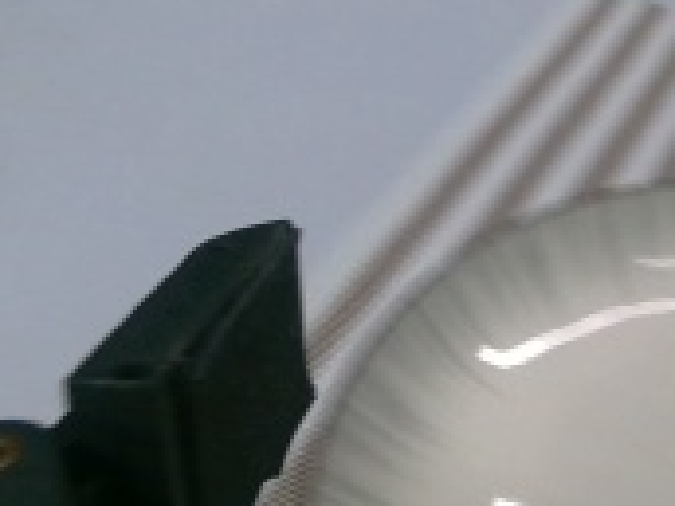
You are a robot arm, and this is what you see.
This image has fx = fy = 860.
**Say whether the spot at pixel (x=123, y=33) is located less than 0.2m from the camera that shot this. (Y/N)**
N

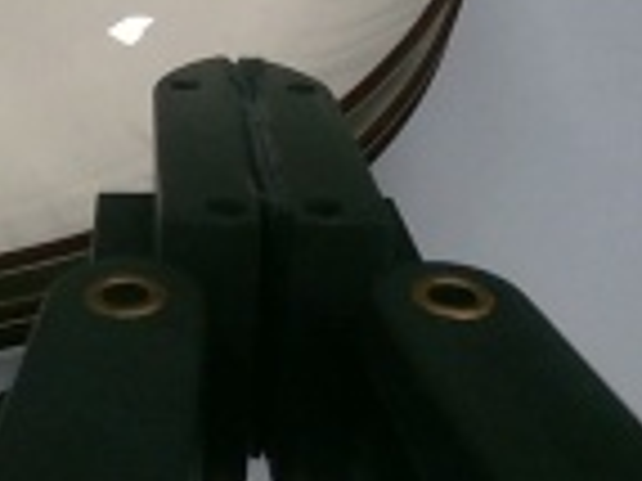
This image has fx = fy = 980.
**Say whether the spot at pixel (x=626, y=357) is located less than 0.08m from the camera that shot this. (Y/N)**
N

